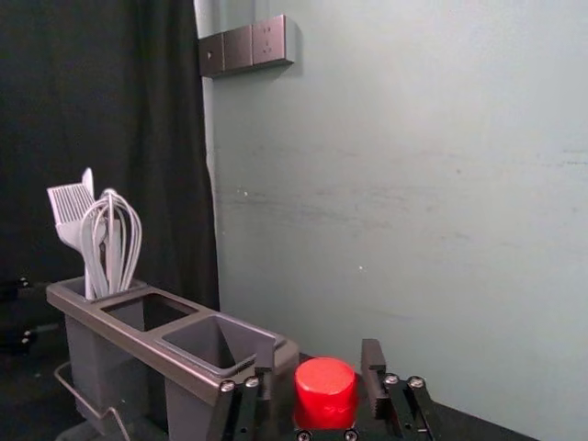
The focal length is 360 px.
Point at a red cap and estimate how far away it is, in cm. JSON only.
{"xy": [313, 411], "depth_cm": 14.2}
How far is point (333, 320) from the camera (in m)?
0.83
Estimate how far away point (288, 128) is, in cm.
82.0
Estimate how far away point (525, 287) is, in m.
0.60
